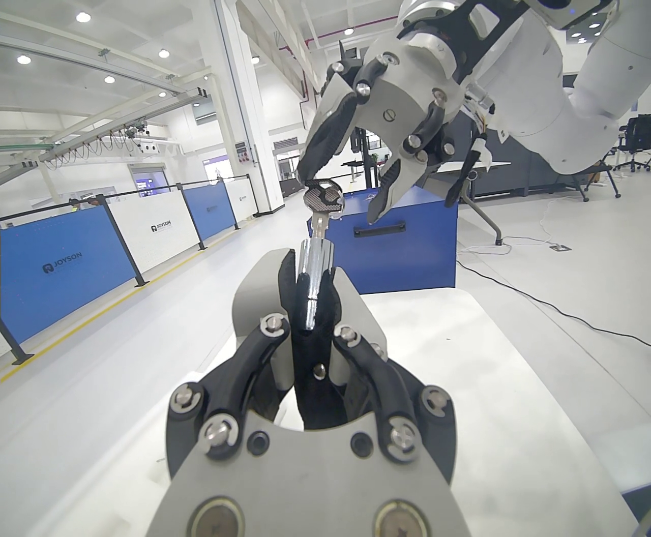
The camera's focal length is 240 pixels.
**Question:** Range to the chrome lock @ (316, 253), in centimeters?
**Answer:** Approximately 12.7cm.

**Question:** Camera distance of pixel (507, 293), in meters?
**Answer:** It's about 1.571m away.

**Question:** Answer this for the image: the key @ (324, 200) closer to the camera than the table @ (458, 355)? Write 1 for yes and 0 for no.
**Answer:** 1

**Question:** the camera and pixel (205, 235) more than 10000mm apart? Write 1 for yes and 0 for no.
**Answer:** 0

